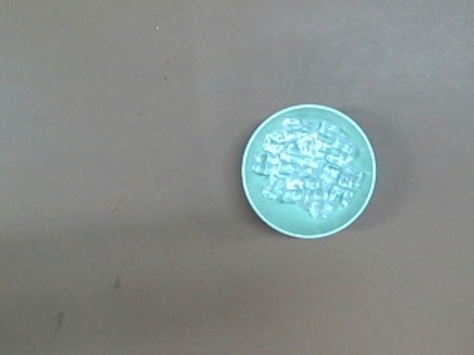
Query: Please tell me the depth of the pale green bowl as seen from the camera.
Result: 60.3 centimeters
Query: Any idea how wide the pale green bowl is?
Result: 13.4 centimeters
